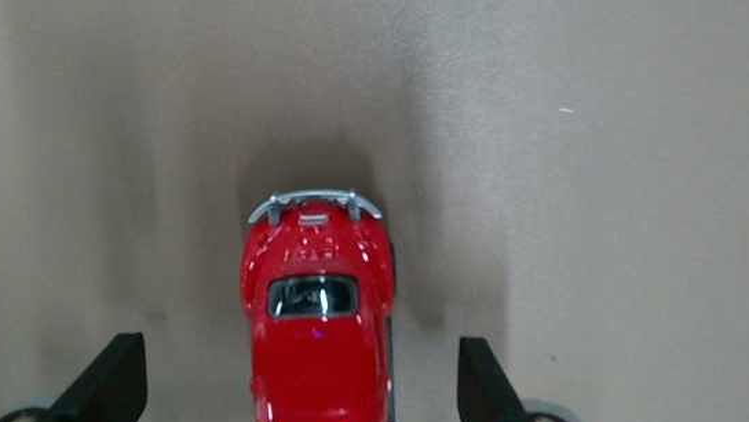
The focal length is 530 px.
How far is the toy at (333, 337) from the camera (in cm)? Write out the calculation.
Real size ≈ 3.7 cm
Opposite edges: (252, 339), (389, 336)
Size in pixels = sqrt((389 - 252)^2 + (339 - 336)^2) = 137 px
Depth = focal length * real size / size in pixels = 530 * 3.7 / 137 = 14.3 cm
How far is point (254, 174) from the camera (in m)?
0.169
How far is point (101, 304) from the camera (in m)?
0.175
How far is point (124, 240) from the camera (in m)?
0.172
